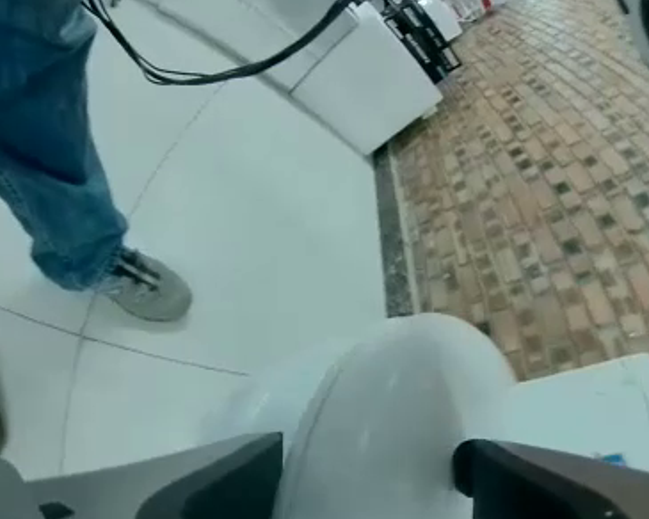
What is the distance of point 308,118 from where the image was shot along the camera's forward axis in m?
1.222

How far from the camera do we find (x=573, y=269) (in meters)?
0.504

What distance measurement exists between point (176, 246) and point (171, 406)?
325 millimetres

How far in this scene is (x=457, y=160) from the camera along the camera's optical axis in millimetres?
999

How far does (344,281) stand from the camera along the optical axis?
87.8cm

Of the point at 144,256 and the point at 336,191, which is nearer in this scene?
the point at 144,256

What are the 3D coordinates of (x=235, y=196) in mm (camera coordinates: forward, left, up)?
(742, 243, 174)

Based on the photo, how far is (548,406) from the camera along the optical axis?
1.018ft

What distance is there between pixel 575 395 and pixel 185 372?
701 millimetres

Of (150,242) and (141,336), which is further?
(150,242)

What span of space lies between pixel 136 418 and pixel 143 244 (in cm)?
33.1

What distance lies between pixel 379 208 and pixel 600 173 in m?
0.884

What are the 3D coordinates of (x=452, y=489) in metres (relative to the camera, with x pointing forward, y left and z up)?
(0.072, -0.047, -0.089)

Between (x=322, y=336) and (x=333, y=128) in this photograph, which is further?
(x=333, y=128)

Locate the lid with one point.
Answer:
(368,464)

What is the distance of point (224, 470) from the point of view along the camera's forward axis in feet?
0.176

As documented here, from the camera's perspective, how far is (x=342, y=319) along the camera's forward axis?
79.0 centimetres

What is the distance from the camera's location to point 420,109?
1191mm
